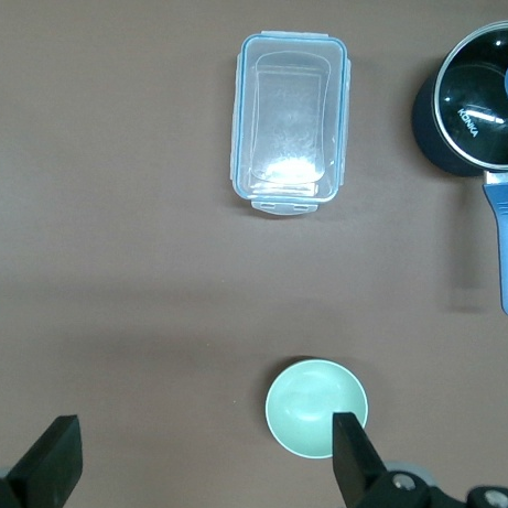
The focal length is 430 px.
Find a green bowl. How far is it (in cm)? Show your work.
Location: (312, 390)
Edge pixels: (277, 440), (350, 374)
Apparent size = sqrt((350 - 277)^2 + (440 - 374)^2) = 98 px
Actual size ≈ 13.4 cm
Distance = focal length * actual size / apparent size = 430 * 13.4 / 98 = 58.8 cm
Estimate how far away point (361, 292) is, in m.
0.599
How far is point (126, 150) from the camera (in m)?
0.598
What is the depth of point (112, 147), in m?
0.598
